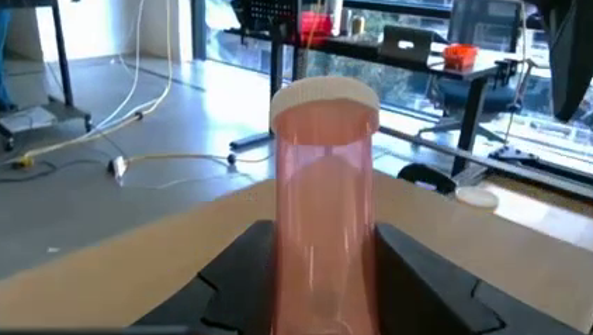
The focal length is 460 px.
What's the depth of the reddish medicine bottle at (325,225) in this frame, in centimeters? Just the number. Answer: 10.0
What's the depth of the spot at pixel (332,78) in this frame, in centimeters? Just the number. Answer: 11.2
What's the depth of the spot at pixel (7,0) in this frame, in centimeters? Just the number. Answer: 265.8
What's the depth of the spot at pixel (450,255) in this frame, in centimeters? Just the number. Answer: 24.8
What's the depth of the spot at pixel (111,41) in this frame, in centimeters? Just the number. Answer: 482.7
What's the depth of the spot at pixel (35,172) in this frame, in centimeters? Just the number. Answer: 254.8
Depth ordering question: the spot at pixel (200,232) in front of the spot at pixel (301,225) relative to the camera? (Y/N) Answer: N
